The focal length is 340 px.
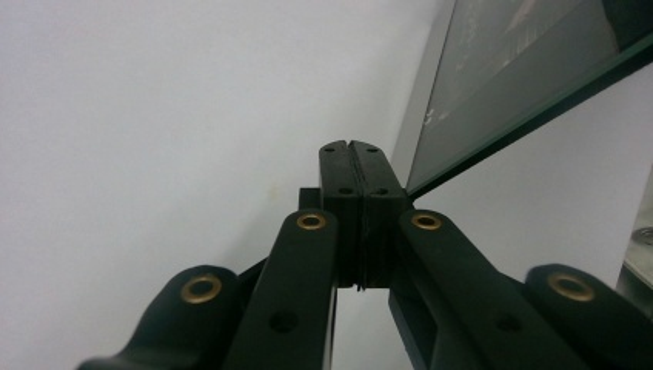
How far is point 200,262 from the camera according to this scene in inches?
6.12

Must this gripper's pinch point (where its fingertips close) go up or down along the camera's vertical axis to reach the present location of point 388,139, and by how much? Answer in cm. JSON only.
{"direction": "up", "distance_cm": 2.2}

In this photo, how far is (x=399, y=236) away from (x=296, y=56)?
175mm

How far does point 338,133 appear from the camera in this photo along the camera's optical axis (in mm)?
194

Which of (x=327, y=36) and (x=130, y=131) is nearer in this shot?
(x=130, y=131)

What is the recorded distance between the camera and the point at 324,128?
0.195 m

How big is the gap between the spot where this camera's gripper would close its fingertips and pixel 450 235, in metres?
0.044

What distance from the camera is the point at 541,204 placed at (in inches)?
7.20

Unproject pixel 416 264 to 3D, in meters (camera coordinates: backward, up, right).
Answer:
(-0.068, -0.016, 0.018)

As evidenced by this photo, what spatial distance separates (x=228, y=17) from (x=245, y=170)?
122mm

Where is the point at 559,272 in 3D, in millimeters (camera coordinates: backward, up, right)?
(-65, -17, 46)

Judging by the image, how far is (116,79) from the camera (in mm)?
200

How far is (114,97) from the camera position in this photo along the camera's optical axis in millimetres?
194

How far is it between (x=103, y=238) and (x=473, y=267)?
0.164 meters

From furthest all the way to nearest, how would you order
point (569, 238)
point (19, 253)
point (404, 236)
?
1. point (569, 238)
2. point (19, 253)
3. point (404, 236)

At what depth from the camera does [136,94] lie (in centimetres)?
19.6

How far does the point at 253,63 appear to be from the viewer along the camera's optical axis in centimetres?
21.3

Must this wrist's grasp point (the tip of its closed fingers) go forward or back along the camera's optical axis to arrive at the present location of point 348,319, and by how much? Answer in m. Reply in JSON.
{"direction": "forward", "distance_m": 0.041}

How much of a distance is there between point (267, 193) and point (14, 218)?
0.120 m

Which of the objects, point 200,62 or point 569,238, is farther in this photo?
point 200,62

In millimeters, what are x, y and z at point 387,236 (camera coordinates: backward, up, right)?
(-86, -13, 16)

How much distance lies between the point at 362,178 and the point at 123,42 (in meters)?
0.204

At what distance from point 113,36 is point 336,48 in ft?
0.478

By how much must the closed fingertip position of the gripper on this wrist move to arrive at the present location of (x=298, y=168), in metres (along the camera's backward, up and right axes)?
(-0.074, 0.004, -0.020)

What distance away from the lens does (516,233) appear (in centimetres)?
17.4

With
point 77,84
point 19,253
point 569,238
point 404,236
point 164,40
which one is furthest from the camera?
point 164,40
